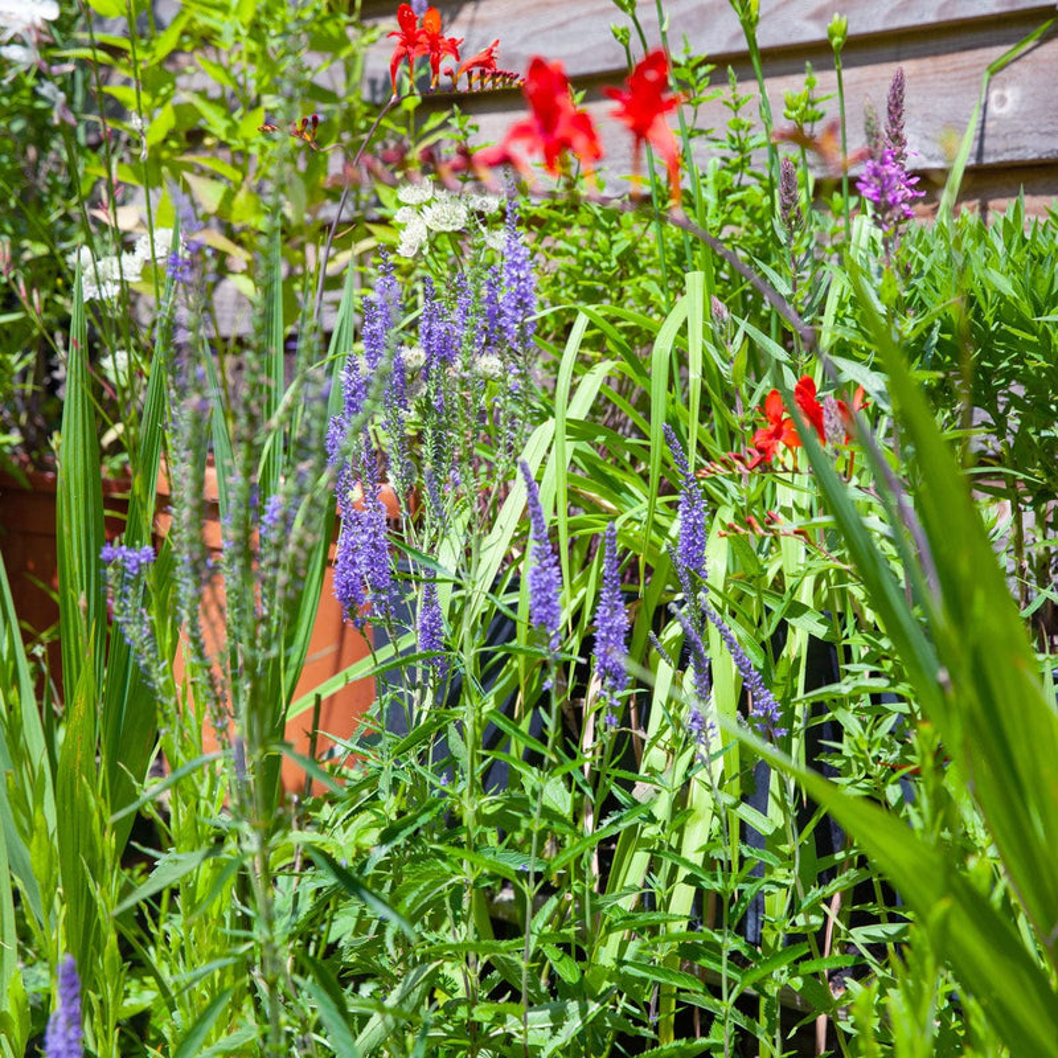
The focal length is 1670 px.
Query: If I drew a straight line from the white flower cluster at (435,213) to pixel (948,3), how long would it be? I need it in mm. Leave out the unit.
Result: 567
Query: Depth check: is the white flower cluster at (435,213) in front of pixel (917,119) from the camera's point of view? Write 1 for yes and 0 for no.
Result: 1
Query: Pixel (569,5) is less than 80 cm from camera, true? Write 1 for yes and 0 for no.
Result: 0
